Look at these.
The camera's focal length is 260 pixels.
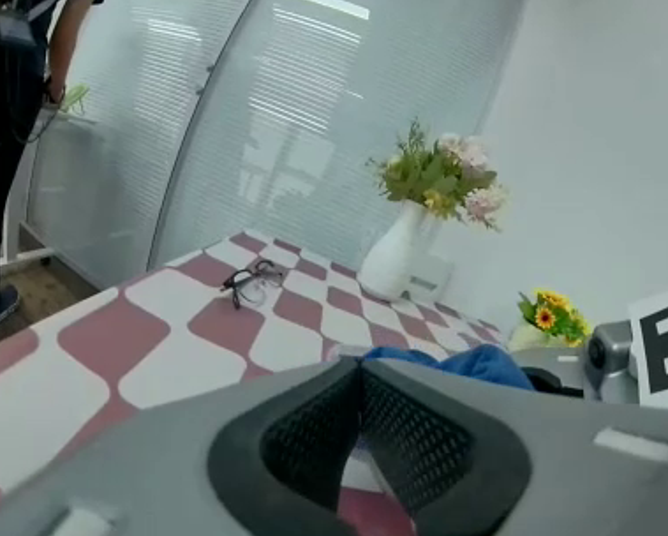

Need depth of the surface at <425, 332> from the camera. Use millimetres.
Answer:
448 millimetres
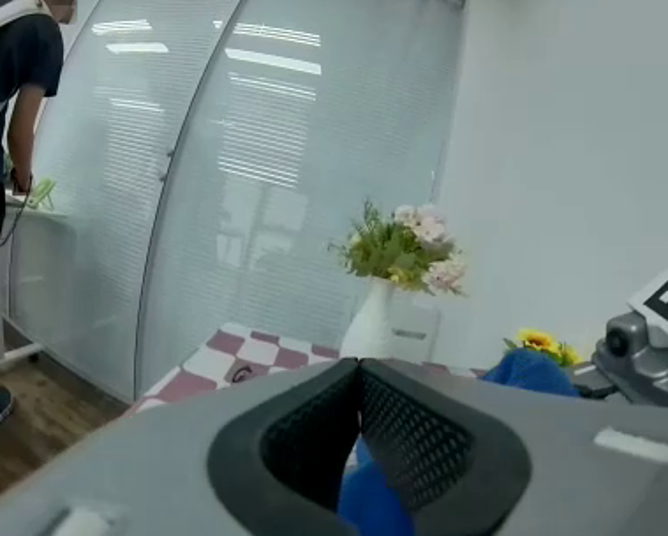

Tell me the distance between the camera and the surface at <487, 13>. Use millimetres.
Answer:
824 millimetres
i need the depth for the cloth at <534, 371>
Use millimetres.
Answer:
95 millimetres
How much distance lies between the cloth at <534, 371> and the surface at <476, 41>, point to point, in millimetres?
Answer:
1427 millimetres
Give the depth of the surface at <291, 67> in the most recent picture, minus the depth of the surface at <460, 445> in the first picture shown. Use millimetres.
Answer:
858 millimetres
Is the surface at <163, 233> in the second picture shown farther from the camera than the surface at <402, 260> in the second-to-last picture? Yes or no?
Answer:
yes
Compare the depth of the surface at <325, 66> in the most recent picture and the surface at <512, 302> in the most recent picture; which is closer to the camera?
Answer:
the surface at <512, 302> in the most recent picture
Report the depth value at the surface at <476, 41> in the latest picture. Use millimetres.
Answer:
850 millimetres
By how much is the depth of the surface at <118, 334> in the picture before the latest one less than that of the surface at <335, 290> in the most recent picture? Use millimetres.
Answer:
828 millimetres
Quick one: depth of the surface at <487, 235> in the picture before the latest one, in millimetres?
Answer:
891 millimetres
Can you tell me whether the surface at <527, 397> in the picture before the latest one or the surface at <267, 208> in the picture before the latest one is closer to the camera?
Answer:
the surface at <527, 397> in the picture before the latest one
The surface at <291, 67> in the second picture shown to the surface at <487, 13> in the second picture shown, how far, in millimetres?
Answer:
1026 millimetres
